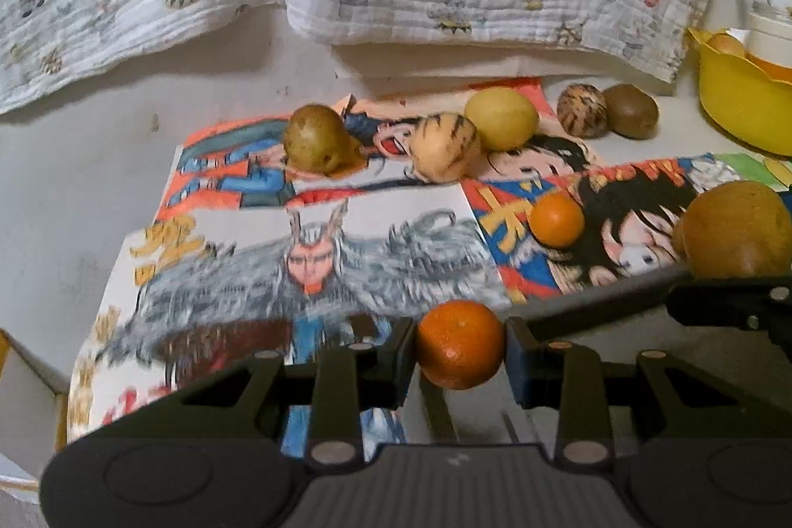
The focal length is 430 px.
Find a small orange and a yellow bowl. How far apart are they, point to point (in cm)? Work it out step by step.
Small orange: at (460, 338), depth: about 13.7 cm
Yellow bowl: at (781, 118), depth: about 34.1 cm
Gap across the image: about 36.2 cm
Depth gap = 34.1 - 13.7 = 20.4 cm
Distance = sqrt(gap across the image^2 + depth gap^2) = sqrt(36.2^2 + 20.4^2) = 41.6 cm
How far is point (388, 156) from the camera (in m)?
0.35
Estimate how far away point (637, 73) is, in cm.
46.5
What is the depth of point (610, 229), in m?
0.28
